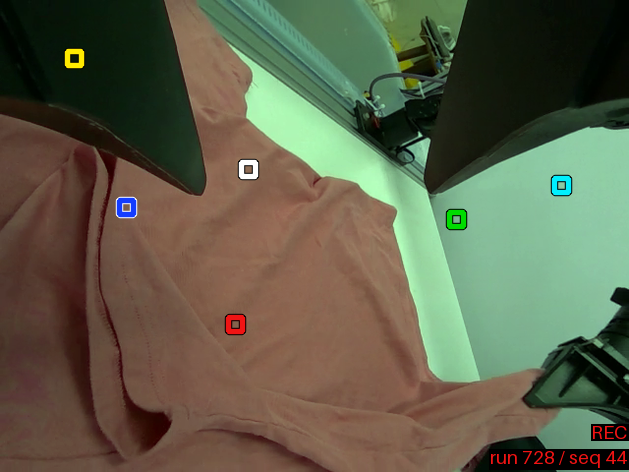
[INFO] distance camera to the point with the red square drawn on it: 29.5 cm.
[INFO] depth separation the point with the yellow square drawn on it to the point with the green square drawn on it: 87.2 cm.
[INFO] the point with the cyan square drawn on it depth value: 81.9 cm.
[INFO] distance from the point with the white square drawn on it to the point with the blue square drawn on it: 13.4 cm.
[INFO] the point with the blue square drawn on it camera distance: 24.3 cm.
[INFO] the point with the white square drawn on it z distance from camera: 35.6 cm.
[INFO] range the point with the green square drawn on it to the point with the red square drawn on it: 77.2 cm.
